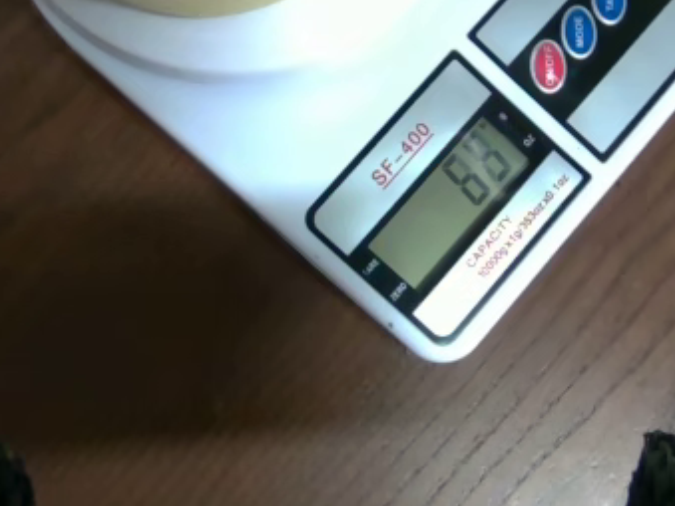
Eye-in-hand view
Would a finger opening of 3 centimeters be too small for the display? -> No
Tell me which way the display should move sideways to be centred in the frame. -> left
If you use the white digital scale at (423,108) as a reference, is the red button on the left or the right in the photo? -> right
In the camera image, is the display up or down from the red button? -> down
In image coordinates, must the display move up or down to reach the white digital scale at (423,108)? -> up
